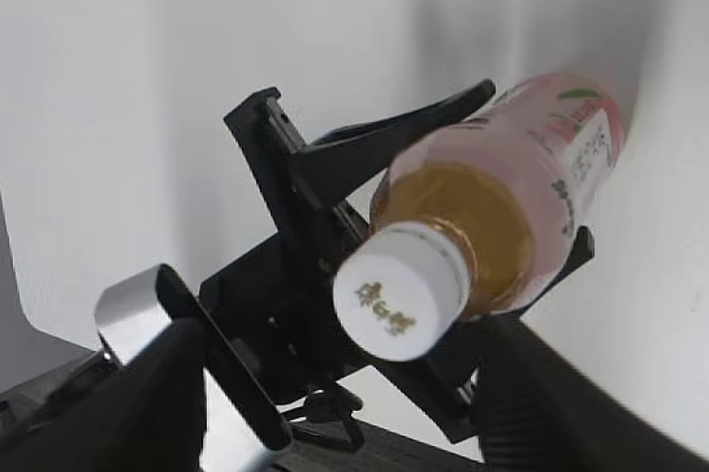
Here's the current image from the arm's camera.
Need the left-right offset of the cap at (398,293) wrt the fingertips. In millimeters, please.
right: 12 millimeters

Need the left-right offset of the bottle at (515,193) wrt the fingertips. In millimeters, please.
right: 43 millimeters

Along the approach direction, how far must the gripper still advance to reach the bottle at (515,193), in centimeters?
approximately 4.4 centimeters

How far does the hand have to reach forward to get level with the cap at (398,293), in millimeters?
approximately 11 millimeters

